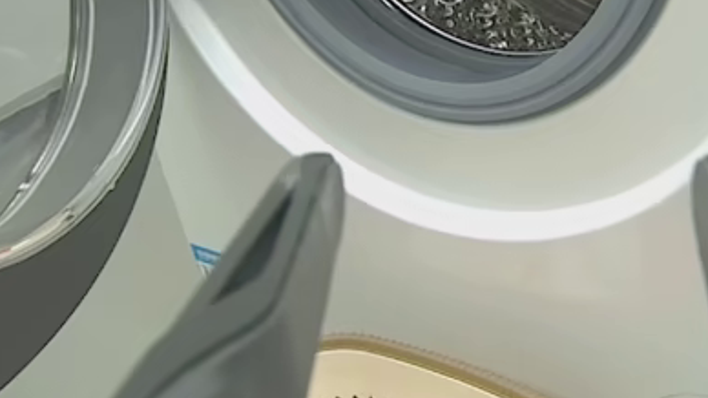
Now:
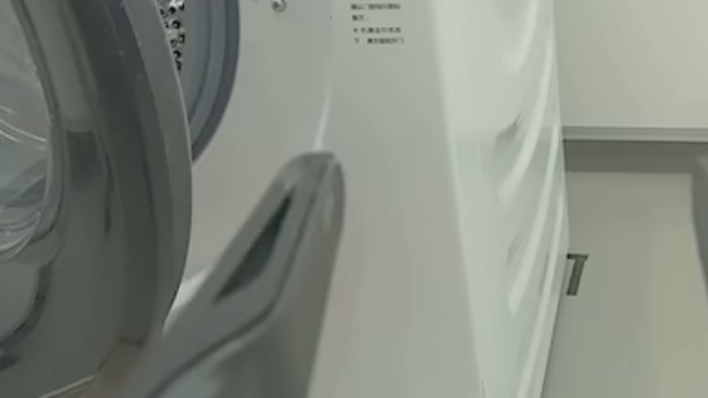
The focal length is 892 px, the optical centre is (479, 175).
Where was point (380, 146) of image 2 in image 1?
out of view
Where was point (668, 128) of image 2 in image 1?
out of view
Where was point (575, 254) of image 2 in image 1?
out of view
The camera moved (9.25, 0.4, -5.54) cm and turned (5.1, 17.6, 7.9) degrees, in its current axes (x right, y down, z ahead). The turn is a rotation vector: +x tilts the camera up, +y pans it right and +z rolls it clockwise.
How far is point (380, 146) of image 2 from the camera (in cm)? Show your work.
In image 1: out of view, so can't triangulate
Depth ~ 53.9 cm
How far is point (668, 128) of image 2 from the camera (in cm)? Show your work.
In image 1: out of view, so can't triangulate
Depth ~ 116.8 cm
